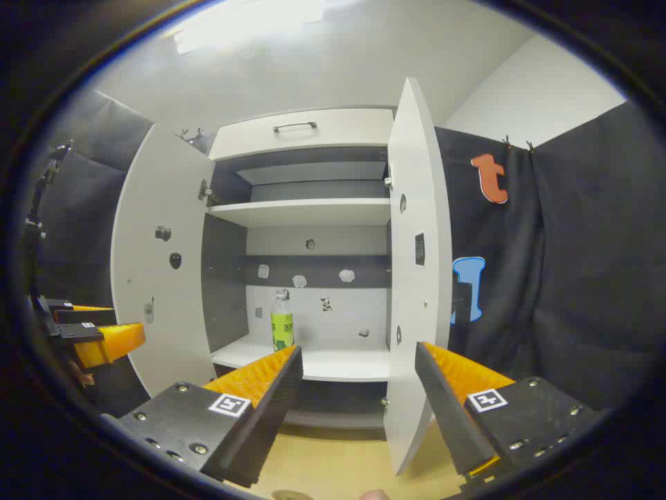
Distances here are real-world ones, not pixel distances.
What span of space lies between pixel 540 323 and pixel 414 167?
1.084m

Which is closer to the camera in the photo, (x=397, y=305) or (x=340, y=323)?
(x=397, y=305)

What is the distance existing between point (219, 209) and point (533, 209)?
1.279 metres

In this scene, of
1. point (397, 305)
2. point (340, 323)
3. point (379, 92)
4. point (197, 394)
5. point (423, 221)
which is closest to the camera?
point (197, 394)

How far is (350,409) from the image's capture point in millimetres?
538

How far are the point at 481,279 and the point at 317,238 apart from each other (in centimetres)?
69.1

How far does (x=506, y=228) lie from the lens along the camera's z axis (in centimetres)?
76.3

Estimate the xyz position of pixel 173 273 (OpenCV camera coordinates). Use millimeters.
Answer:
(-342, 52, 384)

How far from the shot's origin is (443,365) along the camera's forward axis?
0.329 ft

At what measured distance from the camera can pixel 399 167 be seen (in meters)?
0.354

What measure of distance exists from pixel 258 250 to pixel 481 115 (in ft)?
6.605

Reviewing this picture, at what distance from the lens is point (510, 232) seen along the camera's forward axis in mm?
759

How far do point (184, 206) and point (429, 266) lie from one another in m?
0.500

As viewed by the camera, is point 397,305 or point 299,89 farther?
point 299,89

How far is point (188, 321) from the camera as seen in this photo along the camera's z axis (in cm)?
41.3

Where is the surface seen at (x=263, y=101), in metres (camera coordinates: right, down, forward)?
(-0.658, -1.482, 1.479)

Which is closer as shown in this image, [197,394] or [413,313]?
[197,394]

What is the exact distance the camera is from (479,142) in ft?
2.662

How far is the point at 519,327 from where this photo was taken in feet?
2.383

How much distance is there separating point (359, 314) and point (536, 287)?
2.832 ft

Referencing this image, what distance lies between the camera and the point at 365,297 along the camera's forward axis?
29.25 inches

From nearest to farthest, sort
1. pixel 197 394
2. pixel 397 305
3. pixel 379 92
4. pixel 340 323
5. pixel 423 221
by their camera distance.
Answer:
pixel 197 394 → pixel 423 221 → pixel 397 305 → pixel 340 323 → pixel 379 92

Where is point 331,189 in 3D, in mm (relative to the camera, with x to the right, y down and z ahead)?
(-7, -241, 764)
